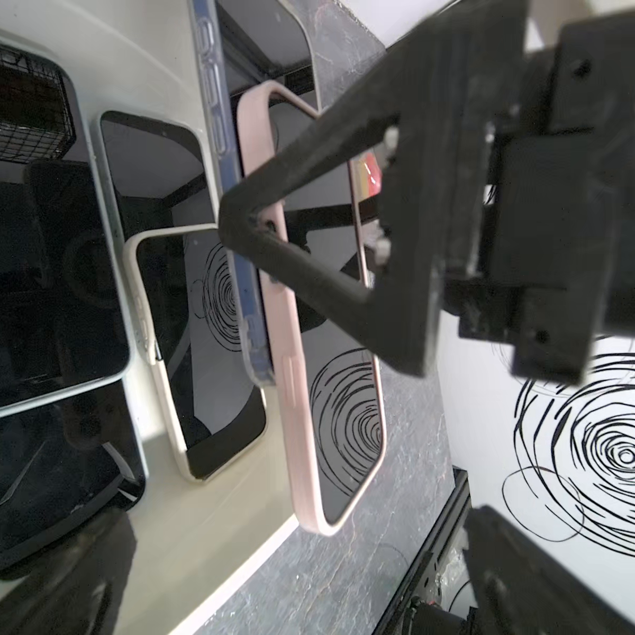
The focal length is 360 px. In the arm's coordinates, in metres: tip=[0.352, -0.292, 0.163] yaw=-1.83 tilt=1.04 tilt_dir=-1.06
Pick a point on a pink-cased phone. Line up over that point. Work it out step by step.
Pink-cased phone: at (255, 133)
Spot straight below the gripper: (96, 462)
Offset right in the picture ≈ -0.004 m
Offset up in the picture ≈ 0.113 m
Picture right, in the arm's axes = (cos(yaw), sin(yaw)) = (cos(-1.83), sin(-1.83)) = (-0.256, -0.967)
Picture up, in the arm's axes = (-sin(yaw), cos(yaw)) = (0.967, -0.256)
Move = offset right × picture right + offset up × picture up = -0.004 × (-0.256, -0.967) + 0.113 × (0.967, -0.256) = (0.110, -0.025) m
Goal = tip + move = (0.352, -0.292) + (0.110, -0.025) = (0.462, -0.317) m
Distance to move = √(0.110² + (-0.025)²) = 0.113 m
Lined up before moving (within 0.02 m)? 0.113 ≥ 0.02, so no
